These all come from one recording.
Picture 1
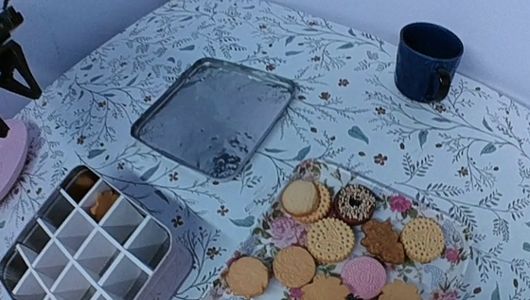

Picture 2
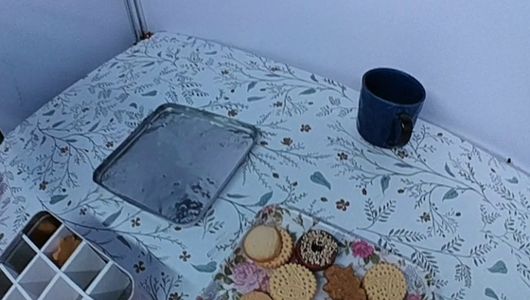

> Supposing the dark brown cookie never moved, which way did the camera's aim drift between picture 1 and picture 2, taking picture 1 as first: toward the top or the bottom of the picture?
The top
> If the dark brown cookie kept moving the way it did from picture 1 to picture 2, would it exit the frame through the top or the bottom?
The bottom
